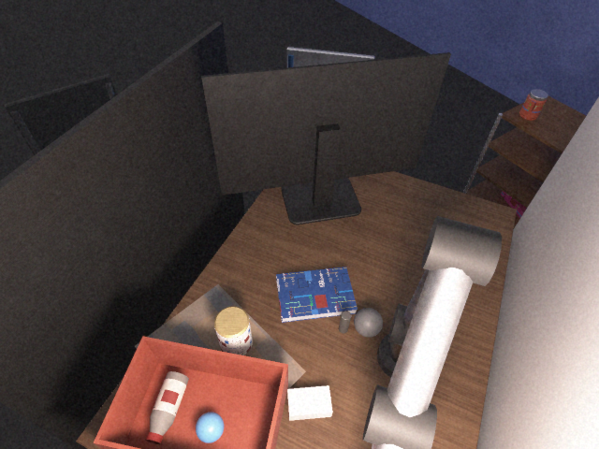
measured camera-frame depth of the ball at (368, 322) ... 93.7 centimetres
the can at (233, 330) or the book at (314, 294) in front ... the can
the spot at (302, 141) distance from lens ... 107.7 centimetres
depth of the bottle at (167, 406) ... 82.4 centimetres
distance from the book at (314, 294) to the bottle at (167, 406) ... 40.9 centimetres
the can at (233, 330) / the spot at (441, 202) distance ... 75.7 centimetres
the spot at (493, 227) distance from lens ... 121.0 centimetres
